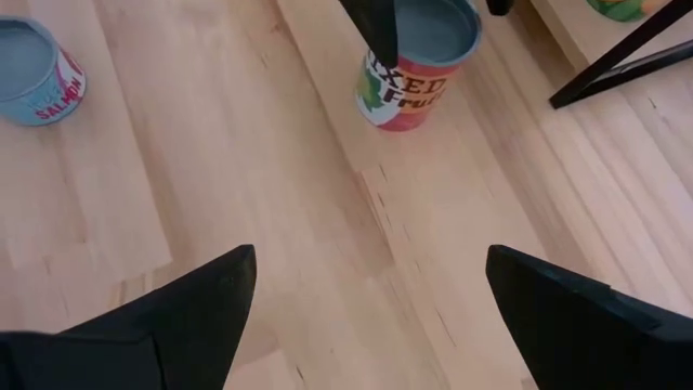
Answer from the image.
How far ahead of your fingertips is the blue can, counting only the way the gripper faces (cm)?
Answer:
15
Before approaching the blue can, how far must I move horizontally and vertically to be lined up (cm)? Positive means left and down.
Answer:
(21, -5)
